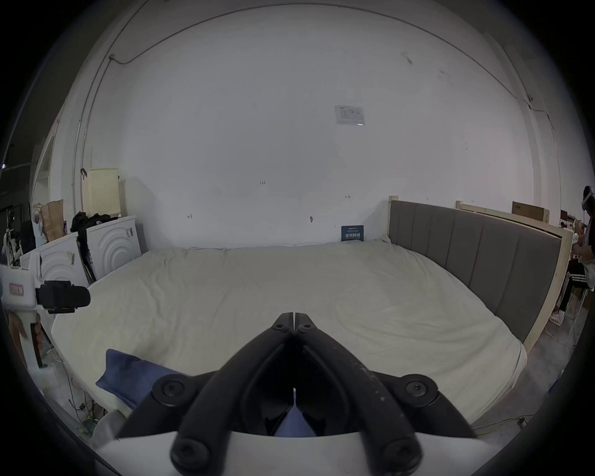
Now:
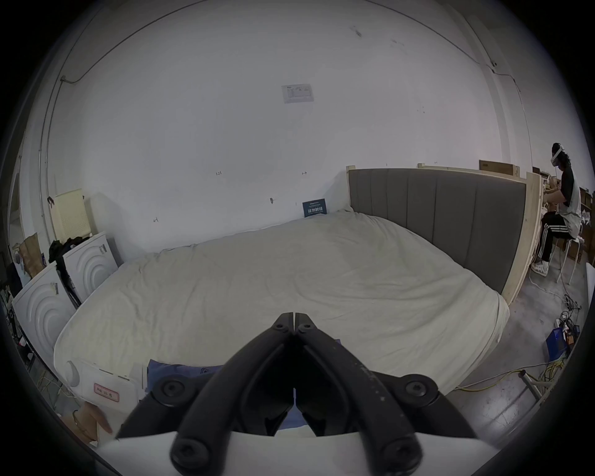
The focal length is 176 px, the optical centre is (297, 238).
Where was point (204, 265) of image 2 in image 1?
[236, 273]
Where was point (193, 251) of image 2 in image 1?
[224, 256]
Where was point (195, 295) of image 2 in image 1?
[225, 305]
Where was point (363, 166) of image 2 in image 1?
[406, 198]
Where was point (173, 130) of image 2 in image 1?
[222, 131]
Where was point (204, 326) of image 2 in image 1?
[235, 341]
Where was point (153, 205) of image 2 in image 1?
[190, 201]
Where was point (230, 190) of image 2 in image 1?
[271, 201]
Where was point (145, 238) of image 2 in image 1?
[175, 231]
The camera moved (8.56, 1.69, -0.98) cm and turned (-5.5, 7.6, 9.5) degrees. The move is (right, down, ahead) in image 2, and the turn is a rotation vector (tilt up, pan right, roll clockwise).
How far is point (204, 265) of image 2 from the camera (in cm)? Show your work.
In image 1: (236, 273)
Lens distortion: too large to triangulate
Depth ≈ 78.5 cm
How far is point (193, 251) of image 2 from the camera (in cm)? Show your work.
In image 1: (224, 256)
Lens distortion: too large to triangulate
Depth ≈ 100.3 cm
